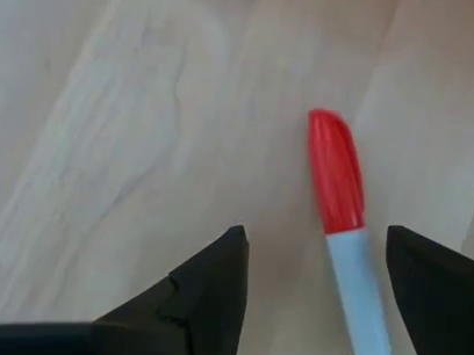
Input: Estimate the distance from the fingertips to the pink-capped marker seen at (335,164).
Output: 2.3 centimetres
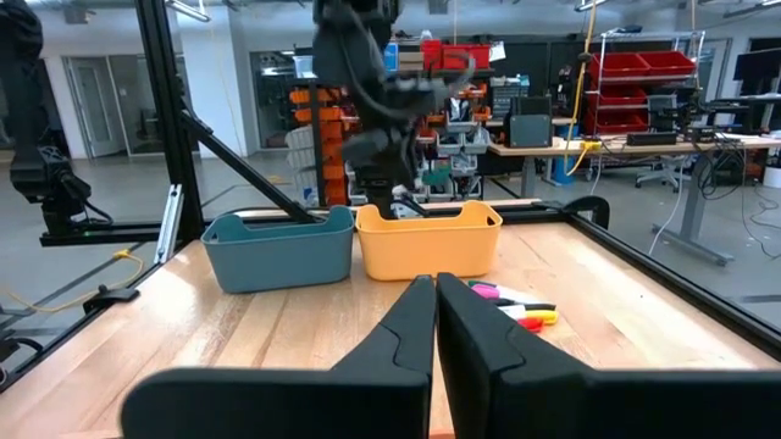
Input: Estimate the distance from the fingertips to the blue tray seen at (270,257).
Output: 44.3 centimetres
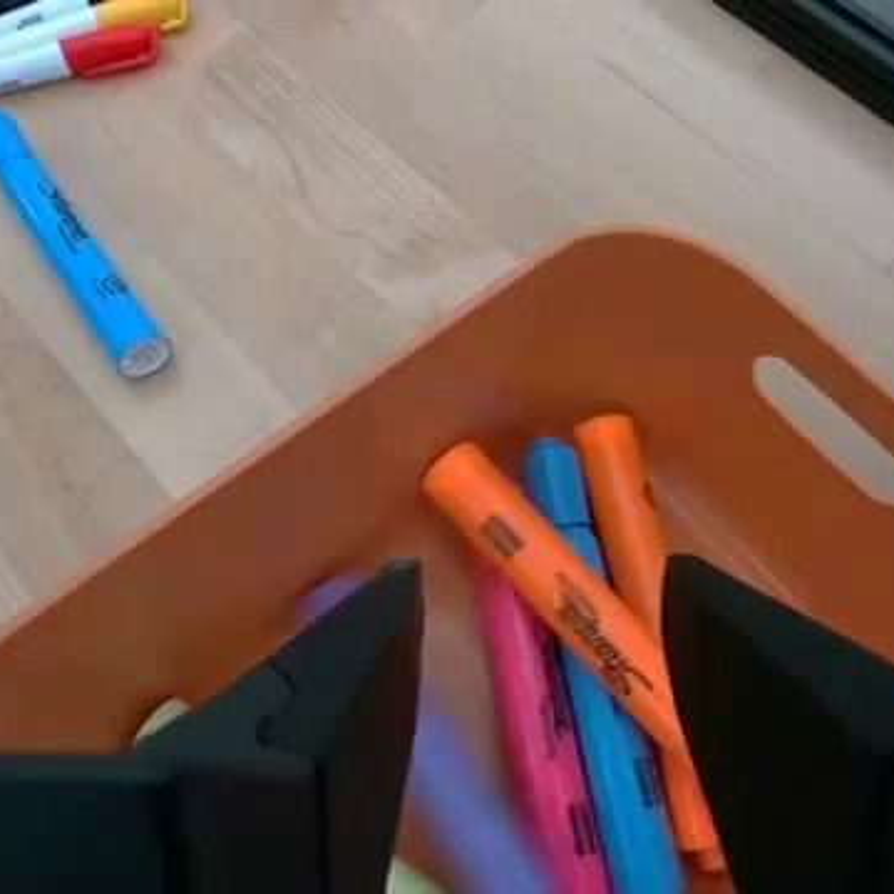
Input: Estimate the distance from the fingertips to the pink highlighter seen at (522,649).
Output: 10.2 centimetres
